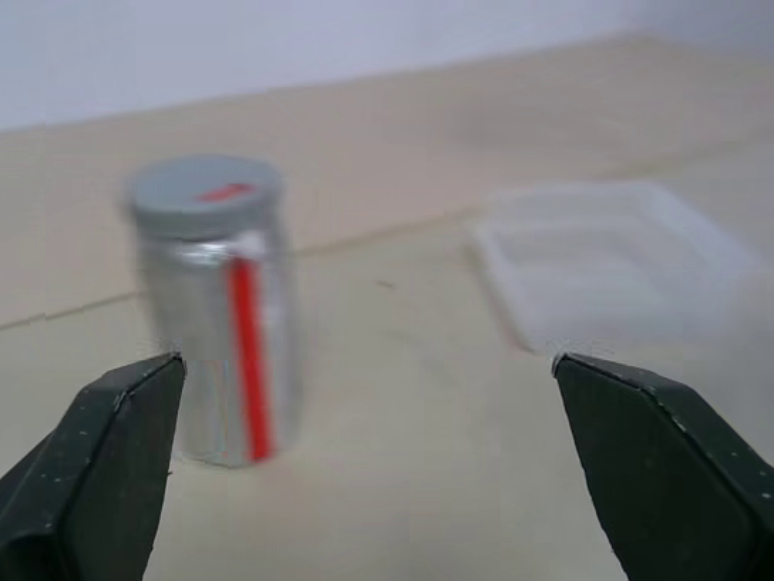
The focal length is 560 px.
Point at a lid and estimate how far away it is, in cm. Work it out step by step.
Position in the image: (197, 195)
Opposite edges: (130, 197), (276, 197)
Span in pixels = 276 − 130 = 146 px
Physical span ≈ 4.5 cm
Distance = focal length × physical span ÷ span in pixels = 560 × 4.5 ÷ 146 = 17.3 cm
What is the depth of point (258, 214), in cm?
17.6
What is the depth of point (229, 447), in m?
0.21
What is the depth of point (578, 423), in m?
0.10
